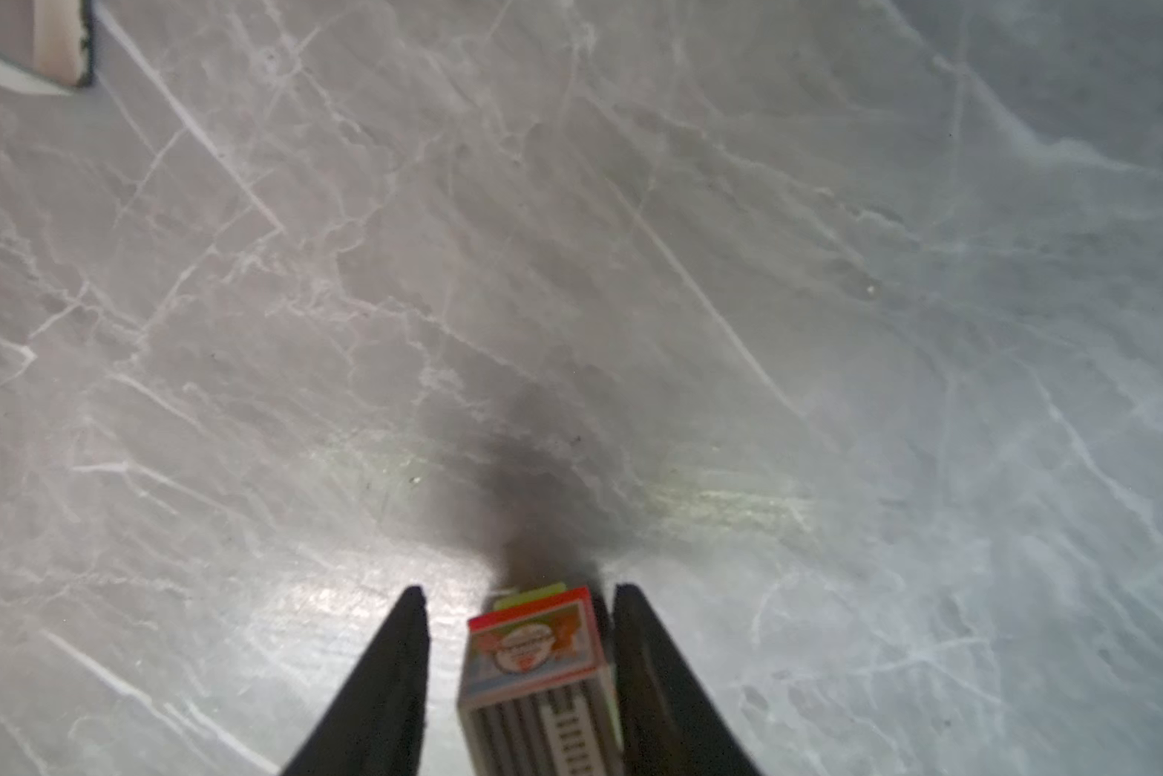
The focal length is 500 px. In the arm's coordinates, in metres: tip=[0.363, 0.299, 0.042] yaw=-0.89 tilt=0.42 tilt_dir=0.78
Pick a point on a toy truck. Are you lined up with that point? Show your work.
Toy truck: at (537, 672)
Spot straight below the gripper: (529, 546)
Gap right in the image ≈ 0.003 m
Gap up in the image ≈ -0.011 m
Image right, in the arm's axes = (cos(yaw), sin(yaw)) = (cos(-0.89), sin(-0.89)) = (0.629, -0.777)
Image up, in the arm's axes = (-sin(yaw), cos(yaw)) = (0.777, 0.629)
Move = gap right × image right + gap up × image up = 0.003 × (0.629, -0.777) + (-0.011) × (0.777, 0.629) = (-0.007, -0.009) m
Target = tip + move = (0.363, 0.299) + (-0.007, -0.009) = (0.356, 0.290) m
Distance to move = √((-0.007)² + (-0.009)²) = 0.011 m
Lined up (within 0.02 m)? 0.011 < 0.02, so yes
